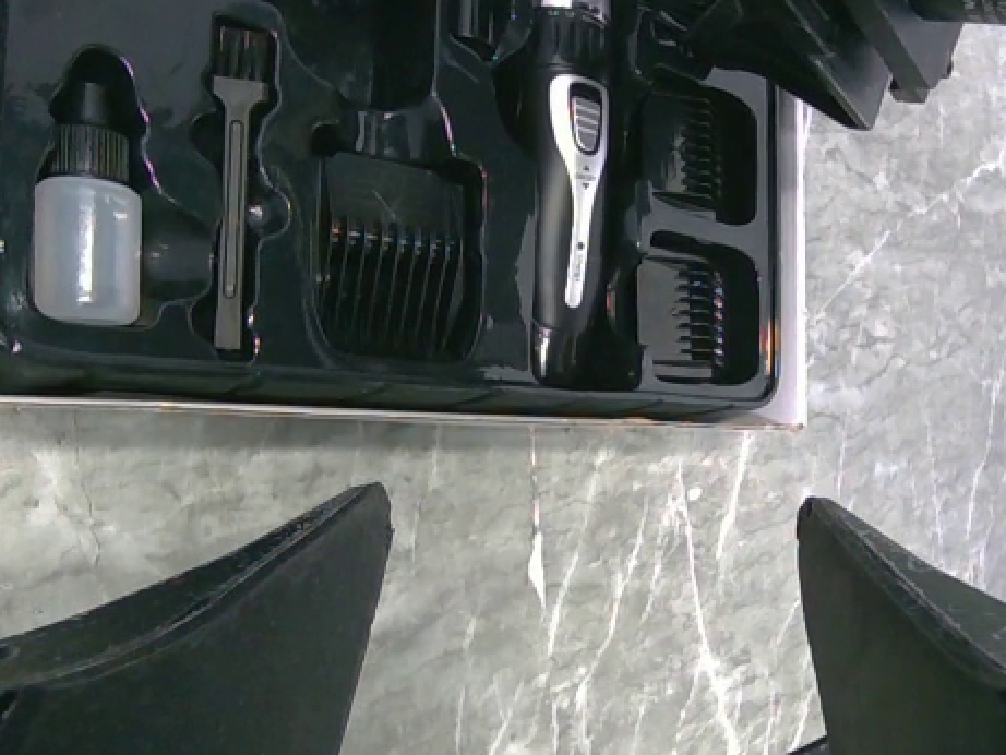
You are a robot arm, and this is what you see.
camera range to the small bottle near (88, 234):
18.6 cm.
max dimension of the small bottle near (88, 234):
5.4 cm.
